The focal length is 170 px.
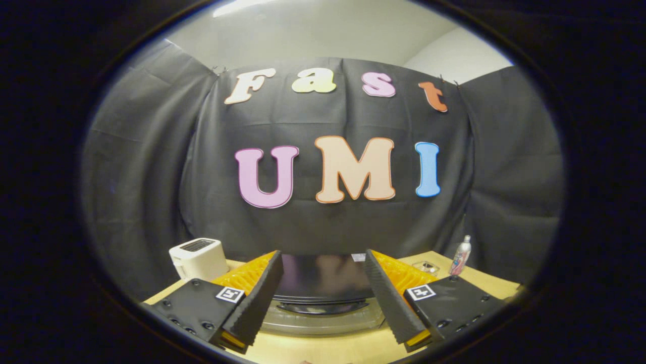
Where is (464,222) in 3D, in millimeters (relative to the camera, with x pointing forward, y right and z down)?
(793, 917, 260)

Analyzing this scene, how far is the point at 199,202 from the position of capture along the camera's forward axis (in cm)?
66.1

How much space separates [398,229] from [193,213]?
1.068 metres

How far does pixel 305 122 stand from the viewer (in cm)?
70.0

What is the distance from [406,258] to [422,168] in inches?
21.35

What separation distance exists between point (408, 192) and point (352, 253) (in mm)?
428

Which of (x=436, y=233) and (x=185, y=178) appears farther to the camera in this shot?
(x=436, y=233)

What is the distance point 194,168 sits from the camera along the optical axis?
2.127ft

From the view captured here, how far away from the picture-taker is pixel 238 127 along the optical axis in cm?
67.7

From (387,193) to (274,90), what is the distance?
0.827 metres

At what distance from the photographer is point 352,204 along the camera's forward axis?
0.719m

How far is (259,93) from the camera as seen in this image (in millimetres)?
684

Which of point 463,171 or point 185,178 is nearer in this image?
point 185,178

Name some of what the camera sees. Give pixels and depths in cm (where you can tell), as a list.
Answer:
- door (323, 322)
- table (328, 349)
- white pop-up toaster (198, 258): 34.8 cm
- black toaster oven (323, 280)
- small bottle (461, 256)

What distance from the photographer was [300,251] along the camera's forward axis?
705mm

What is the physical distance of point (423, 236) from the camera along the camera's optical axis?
743 mm

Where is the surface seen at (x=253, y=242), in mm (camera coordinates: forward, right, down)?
(687, -345, 292)
